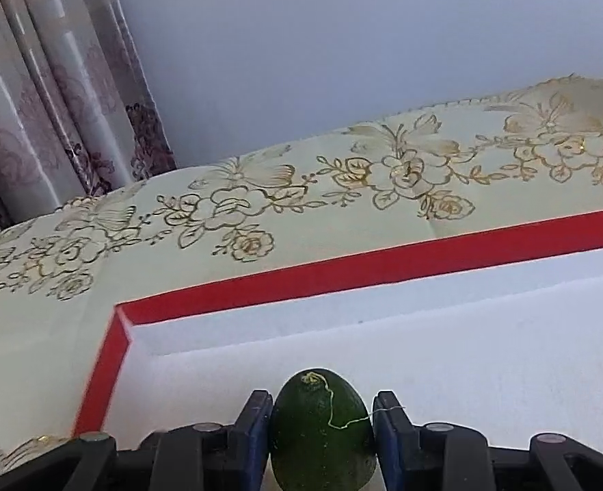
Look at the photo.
Looking at the spot at pixel column 460, row 16 and the spot at pixel column 256, row 116, what sits nearer the lens is the spot at pixel column 460, row 16.
The actual distance between the spot at pixel column 256, row 116 and the spot at pixel column 460, row 16 is close to 470 mm.
In this photo, of the spot at pixel column 368, row 260 and the spot at pixel column 432, row 163, the one closer to the camera is the spot at pixel column 368, row 260.
The spot at pixel column 157, row 7 has a depth from the camera of 963 mm.
Comparing the spot at pixel column 552, row 259 and the spot at pixel column 161, row 15, the more distant object is the spot at pixel column 161, row 15.
The distance separating the spot at pixel column 161, row 15 and the spot at pixel column 432, row 163 is roughly 864 mm.
